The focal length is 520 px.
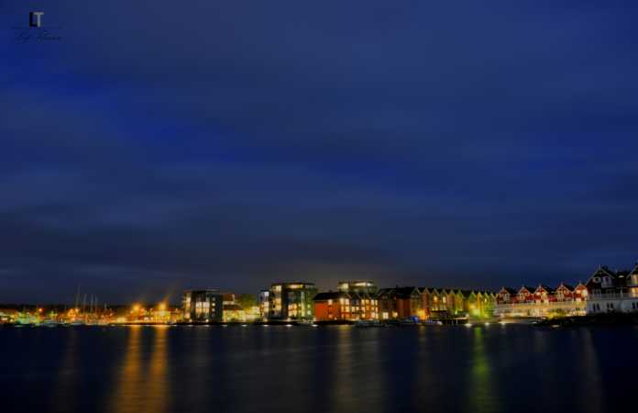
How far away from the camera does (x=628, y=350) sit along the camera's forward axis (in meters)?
51.6

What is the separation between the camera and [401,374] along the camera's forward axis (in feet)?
126

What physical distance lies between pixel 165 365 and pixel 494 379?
1164 inches

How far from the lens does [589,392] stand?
28672 mm

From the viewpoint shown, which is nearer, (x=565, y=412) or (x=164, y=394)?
(x=565, y=412)

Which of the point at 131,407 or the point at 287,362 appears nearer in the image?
the point at 131,407

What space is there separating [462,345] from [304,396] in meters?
44.6

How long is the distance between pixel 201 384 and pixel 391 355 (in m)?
26.3

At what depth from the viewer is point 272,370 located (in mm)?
43250

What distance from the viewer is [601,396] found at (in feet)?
90.0

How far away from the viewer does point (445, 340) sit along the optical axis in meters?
79.7

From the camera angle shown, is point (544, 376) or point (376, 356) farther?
point (376, 356)

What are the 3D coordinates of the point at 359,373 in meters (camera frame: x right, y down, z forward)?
(3.14, 12.81, 40.12)

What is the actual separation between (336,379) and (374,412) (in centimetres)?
1203

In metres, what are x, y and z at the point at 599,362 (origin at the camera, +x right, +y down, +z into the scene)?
(22.75, 12.65, 42.19)

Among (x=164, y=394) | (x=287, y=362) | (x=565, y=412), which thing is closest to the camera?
(x=565, y=412)

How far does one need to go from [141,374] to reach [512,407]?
28.9 meters

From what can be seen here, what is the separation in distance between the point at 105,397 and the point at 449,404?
64.4 feet

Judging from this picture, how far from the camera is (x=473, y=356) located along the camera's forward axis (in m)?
51.7

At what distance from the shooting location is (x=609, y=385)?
3089cm

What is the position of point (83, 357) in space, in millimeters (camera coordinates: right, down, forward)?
(-27738, 17789, 61469)

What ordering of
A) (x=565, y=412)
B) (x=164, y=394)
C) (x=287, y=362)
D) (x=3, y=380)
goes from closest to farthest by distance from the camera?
(x=565, y=412), (x=164, y=394), (x=3, y=380), (x=287, y=362)

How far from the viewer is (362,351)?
2411 inches
